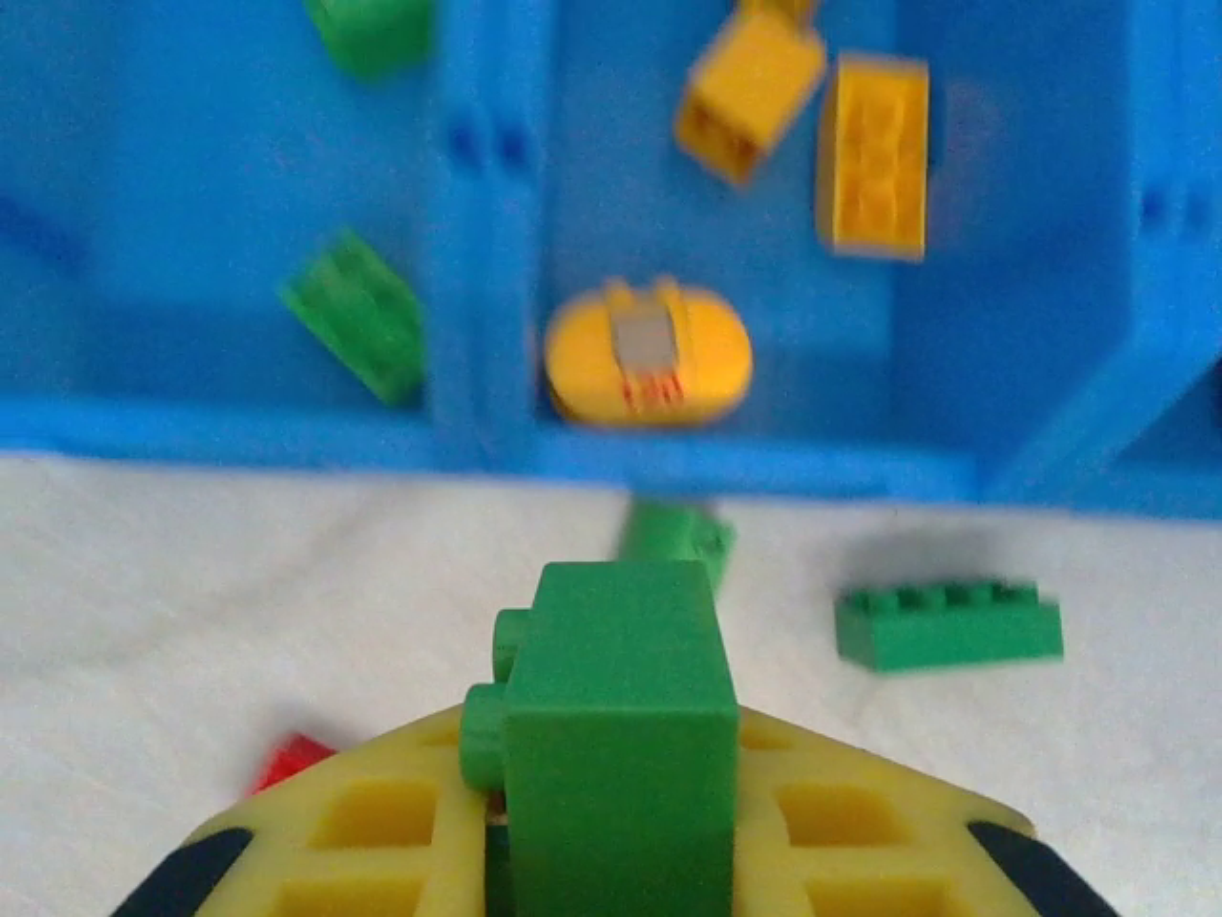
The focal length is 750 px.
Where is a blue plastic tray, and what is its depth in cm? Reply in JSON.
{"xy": [193, 151], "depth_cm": 25.5}
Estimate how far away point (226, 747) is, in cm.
24.5
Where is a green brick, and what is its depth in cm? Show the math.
Pixel: (905, 629)
Endpoints: (836, 633), (1059, 617)
Apparent span = sqrt((1059 - 836)^2 + (633 - 617)^2) = 224 px
Physical span: about 7.0 cm
Distance = focal length * physical span / apparent span = 750 * 7.0 / 224 = 23.4 cm
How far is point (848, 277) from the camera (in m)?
0.27
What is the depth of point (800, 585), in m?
0.27
